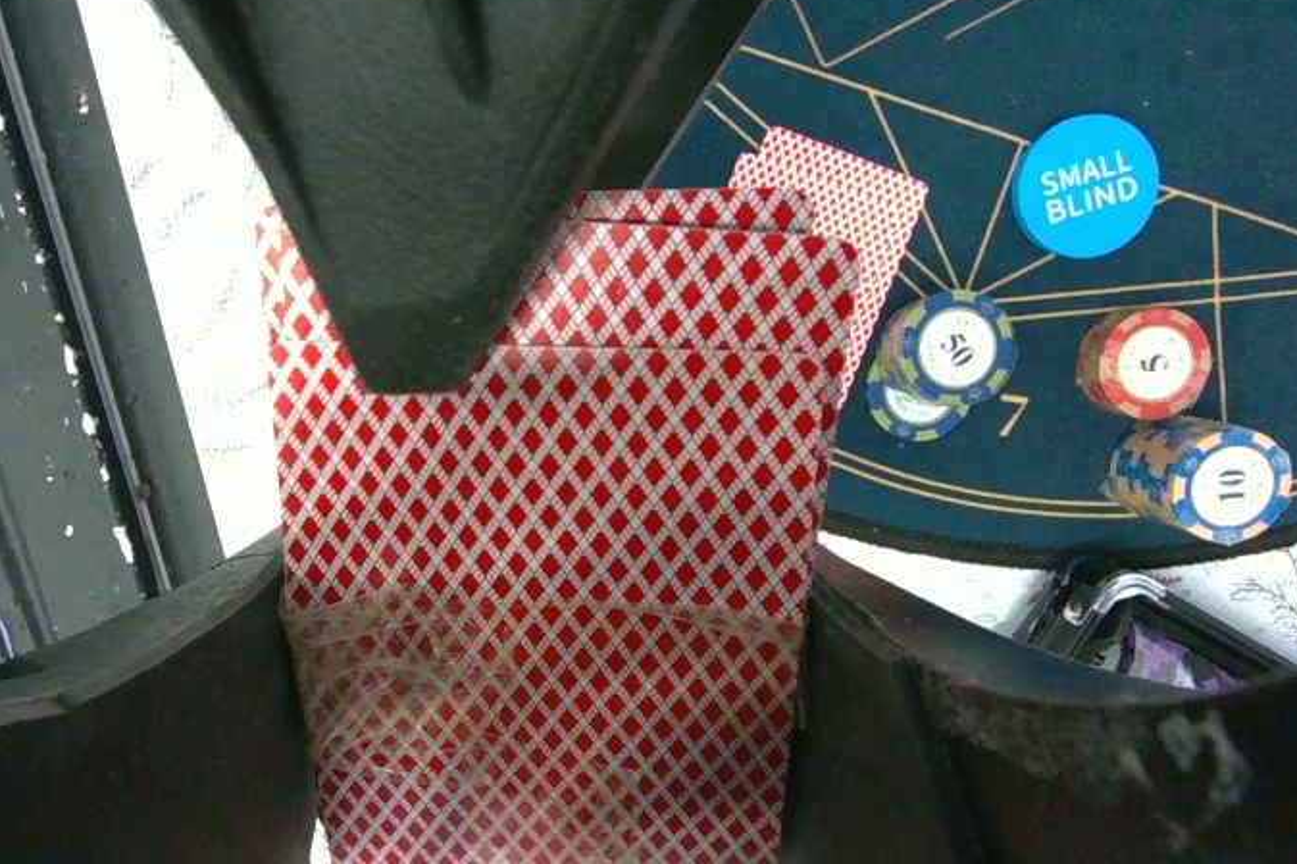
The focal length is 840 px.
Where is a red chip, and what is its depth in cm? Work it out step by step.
Position in the image: (1144, 349)
Endpoints: (1144, 310), (1144, 418)
Size in pixels = 418 - 310 = 108 px
True size: about 3.9 cm
Distance from the camera = focal length * true size / size in pixels = 840 * 3.9 / 108 = 30.3 cm
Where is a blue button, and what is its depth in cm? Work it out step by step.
Position in the image: (1088, 176)
Endpoints: (1017, 185), (1157, 185)
Size in pixels = 1157 - 1017 = 140 px
True size: about 4.9 cm
Distance from the camera = focal length * true size / size in pixels = 840 * 4.9 / 140 = 29.4 cm
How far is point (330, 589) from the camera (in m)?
0.10
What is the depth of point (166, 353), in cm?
31.7
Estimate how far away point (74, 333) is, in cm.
31.2
